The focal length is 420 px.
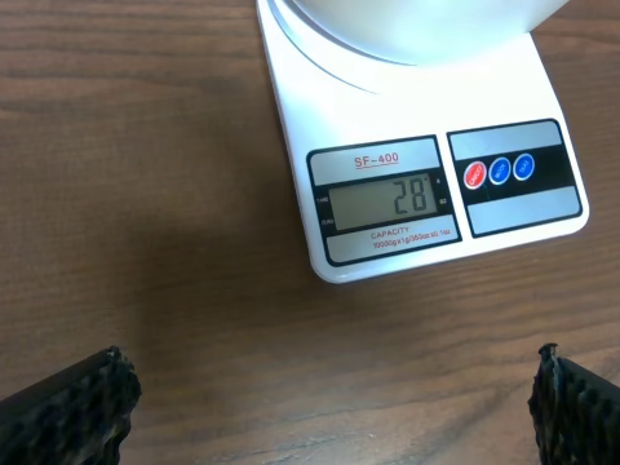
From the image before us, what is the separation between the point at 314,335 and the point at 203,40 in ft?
0.554

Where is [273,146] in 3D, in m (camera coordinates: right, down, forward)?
(-0.019, -0.044, 0.219)

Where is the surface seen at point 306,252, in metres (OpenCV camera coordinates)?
(-0.001, 0.010, 0.206)

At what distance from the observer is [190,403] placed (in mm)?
182

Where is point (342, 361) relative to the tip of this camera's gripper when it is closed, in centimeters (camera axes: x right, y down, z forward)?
(1.0, 2.5, 9.8)

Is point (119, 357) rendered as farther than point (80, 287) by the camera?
No

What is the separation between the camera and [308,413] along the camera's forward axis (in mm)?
185

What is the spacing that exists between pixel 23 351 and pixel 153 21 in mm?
176

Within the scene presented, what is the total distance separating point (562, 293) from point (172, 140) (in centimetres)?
21.7

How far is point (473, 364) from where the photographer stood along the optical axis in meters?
0.198

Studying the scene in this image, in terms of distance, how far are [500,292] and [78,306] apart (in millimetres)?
200

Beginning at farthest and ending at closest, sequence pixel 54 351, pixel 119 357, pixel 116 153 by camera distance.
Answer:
pixel 116 153 → pixel 54 351 → pixel 119 357

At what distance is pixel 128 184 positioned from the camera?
0.206 m

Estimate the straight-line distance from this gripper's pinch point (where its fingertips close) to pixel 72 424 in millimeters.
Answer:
51

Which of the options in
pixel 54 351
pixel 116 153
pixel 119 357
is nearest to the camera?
pixel 119 357

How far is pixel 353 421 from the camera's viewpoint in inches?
7.31

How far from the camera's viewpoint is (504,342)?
20.2cm

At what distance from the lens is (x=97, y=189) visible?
20.4 centimetres

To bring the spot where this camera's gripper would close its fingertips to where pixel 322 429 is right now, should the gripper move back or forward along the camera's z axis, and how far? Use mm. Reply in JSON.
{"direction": "forward", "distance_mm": 89}

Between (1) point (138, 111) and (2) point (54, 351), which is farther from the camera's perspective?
(1) point (138, 111)

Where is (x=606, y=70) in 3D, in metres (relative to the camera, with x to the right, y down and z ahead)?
(0.195, -0.107, 0.261)

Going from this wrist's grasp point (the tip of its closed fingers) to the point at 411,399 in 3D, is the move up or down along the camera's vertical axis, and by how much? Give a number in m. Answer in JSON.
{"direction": "down", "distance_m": 0.043}

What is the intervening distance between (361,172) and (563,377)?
0.134 metres

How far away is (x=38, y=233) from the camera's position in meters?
0.195

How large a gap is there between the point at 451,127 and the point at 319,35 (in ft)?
0.264

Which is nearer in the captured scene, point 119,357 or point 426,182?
point 119,357

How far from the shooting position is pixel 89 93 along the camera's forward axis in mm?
217
